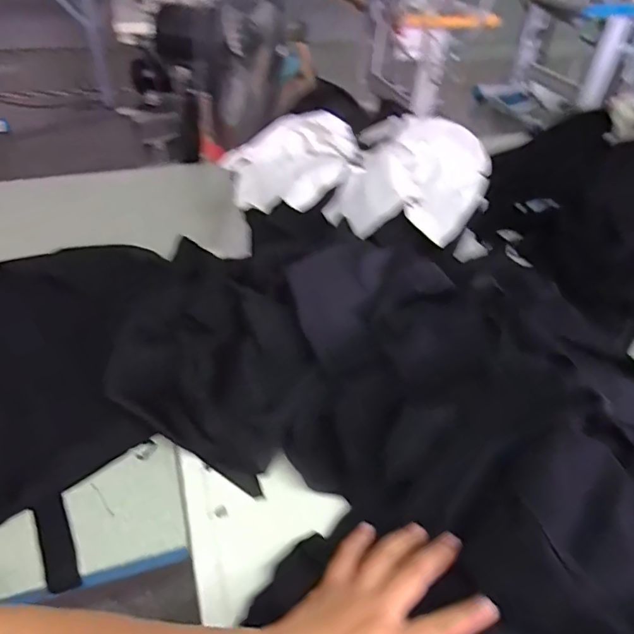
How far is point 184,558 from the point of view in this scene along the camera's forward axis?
46.0 centimetres

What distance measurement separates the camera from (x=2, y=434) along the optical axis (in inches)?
20.22

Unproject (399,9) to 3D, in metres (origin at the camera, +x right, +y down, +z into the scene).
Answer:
(0.417, -1.556, 2.490)

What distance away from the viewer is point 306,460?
0.490 m

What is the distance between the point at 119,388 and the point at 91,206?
25.38 inches

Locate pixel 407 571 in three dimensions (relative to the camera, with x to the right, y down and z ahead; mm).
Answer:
(69, 193, 375)

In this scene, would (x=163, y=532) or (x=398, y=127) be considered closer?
(x=163, y=532)

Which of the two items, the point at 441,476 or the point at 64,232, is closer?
the point at 441,476

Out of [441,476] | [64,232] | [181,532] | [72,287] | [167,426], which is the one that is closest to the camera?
[441,476]

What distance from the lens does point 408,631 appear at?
344 mm

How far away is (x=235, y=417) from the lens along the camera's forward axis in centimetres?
51.4

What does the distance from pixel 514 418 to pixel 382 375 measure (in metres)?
0.129

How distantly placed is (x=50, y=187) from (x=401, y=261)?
2.606 ft

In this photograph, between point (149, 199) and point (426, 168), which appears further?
point (149, 199)

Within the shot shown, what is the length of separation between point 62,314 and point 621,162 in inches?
33.45

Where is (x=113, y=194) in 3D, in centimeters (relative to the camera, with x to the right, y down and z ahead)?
(-42.8, -25.9, 103.8)

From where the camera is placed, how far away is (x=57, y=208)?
102.9cm

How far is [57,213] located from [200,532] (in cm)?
83.1

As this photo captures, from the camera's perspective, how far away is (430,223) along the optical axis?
2.174 ft

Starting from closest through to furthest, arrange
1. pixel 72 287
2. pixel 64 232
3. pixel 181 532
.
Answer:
1. pixel 181 532
2. pixel 72 287
3. pixel 64 232

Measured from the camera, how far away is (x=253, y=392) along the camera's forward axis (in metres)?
0.527

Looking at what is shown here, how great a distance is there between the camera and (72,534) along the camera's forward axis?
1.503 ft

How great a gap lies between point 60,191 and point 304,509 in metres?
0.874
